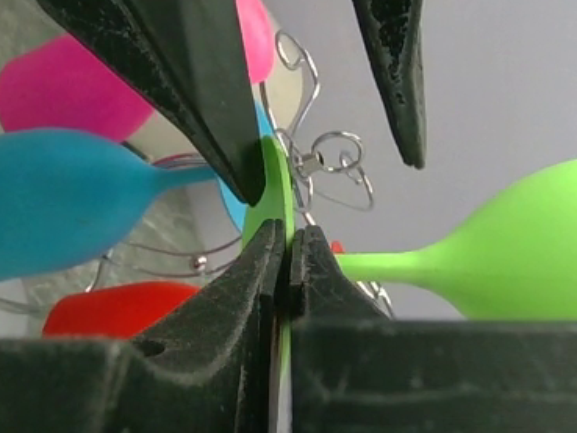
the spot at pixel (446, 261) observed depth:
18.6 centimeters
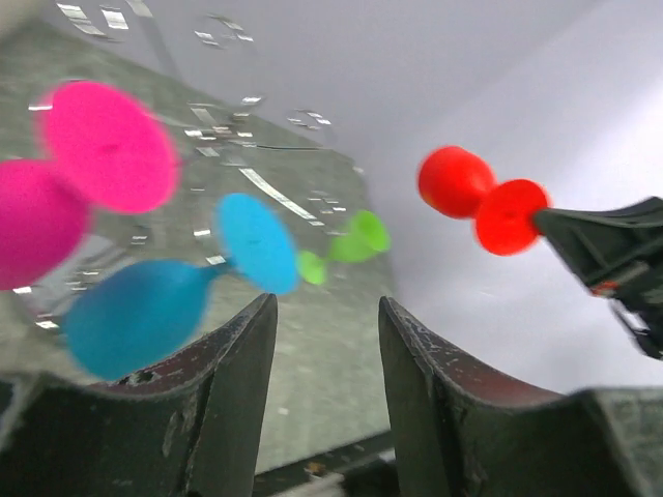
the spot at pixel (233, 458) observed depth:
9.2 centimeters
